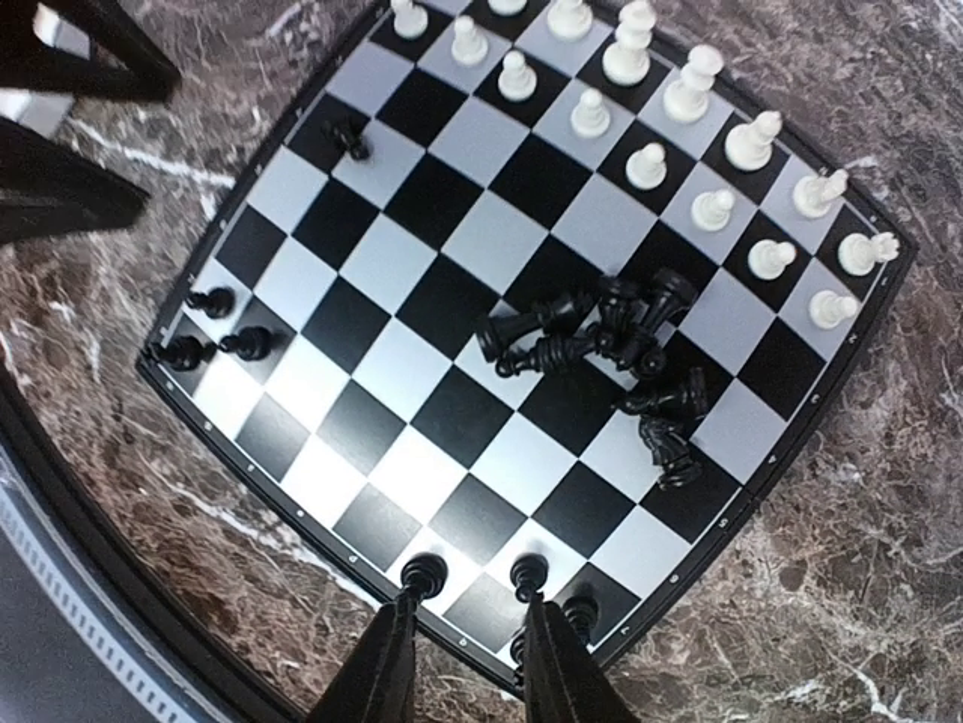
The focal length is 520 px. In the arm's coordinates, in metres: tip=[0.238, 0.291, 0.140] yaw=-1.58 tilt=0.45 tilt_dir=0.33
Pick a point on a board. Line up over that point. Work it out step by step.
Board: pixel (376, 430)
Where the gripper would land: (513, 485)
Gap right in the picture ≈ -0.057 m
Gap up in the picture ≈ 0.021 m
Picture right, in the arm's axes = (cos(yaw), sin(yaw)) = (cos(-1.58), sin(-1.58)) = (-0.009, -1.000)
Picture up, in the arm's axes = (-sin(yaw), cos(yaw)) = (1.000, -0.009)
Move = gap right × picture right + gap up × picture up = -0.057 × (-0.009, -1.000) + 0.021 × (1.000, -0.009) = (0.022, 0.057) m
Goal = tip + move = (0.238, 0.291) + (0.022, 0.057) = (0.260, 0.348) m
Length of the move = √(0.022² + 0.057²) = 0.061 m
Already lined up (within 0.02 m)? 0.061 ≥ 0.02, so no
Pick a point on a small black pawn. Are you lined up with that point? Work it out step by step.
Small black pawn: pixel (252, 342)
Where the gripper would land: (513, 485)
Gap right in the picture ≈ -0.114 m
Gap up in the picture ≈ 0.058 m
Picture right, in the arm's axes = (cos(yaw), sin(yaw)) = (cos(-1.58), sin(-1.58)) = (-0.009, -1.000)
Picture up, in the arm's axes = (-sin(yaw), cos(yaw)) = (1.000, -0.009)
Move = gap right × picture right + gap up × picture up = -0.114 × (-0.009, -1.000) + 0.058 × (1.000, -0.009) = (0.059, 0.113) m
Goal = tip + move = (0.238, 0.291) + (0.059, 0.113) = (0.297, 0.404) m
Length of the move = √(0.059² + 0.113²) = 0.127 m
Lined up (within 0.02 m)? 0.127 ≥ 0.02, so no
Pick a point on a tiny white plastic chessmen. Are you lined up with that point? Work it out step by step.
Tiny white plastic chessmen: pixel (861, 252)
Where the gripper would land: (513, 485)
Gap right in the picture ≈ 0.148 m
Gap up in the picture ≈ 0.095 m
Picture right, in the arm's axes = (cos(yaw), sin(yaw)) = (cos(-1.58), sin(-1.58)) = (-0.009, -1.000)
Picture up, in the arm's axes = (-sin(yaw), cos(yaw)) = (1.000, -0.009)
Move = gap right × picture right + gap up × picture up = 0.148 × (-0.009, -1.000) + 0.095 × (1.000, -0.009) = (0.094, -0.149) m
Goal = tip + move = (0.238, 0.291) + (0.094, -0.149) = (0.332, 0.142) m
Length of the move = √(0.094² + (-0.149)²) = 0.176 m
Lined up (within 0.02 m)? 0.176 ≥ 0.02, so no
